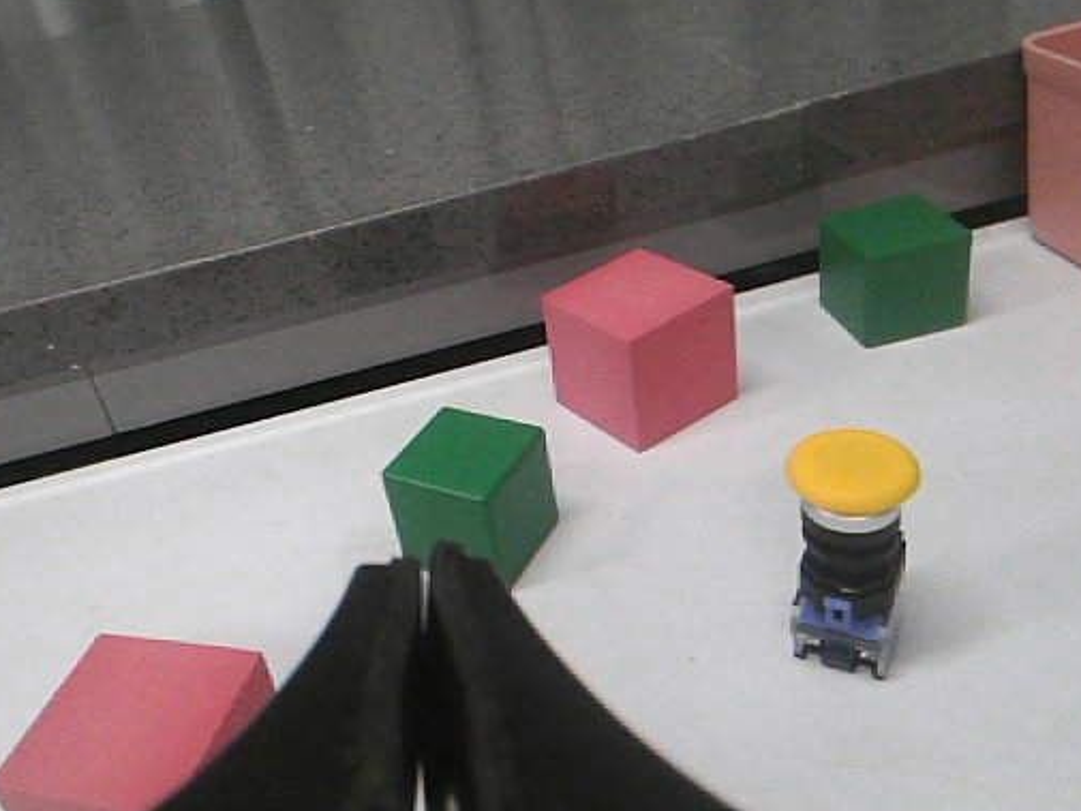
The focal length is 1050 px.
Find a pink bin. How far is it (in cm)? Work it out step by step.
Position in the image: (1064, 58)
Edge pixels: (1063, 26), (1063, 253)
Size in the image = 253 - 26 = 227 px
Physical size ≈ 10.6 cm
Distance from the camera = focal length * physical size / size in the image = 1050 * 10.6 / 227 = 49.0 cm
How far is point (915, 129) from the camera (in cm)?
51.6
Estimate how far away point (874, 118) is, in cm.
50.9
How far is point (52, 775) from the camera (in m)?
0.30
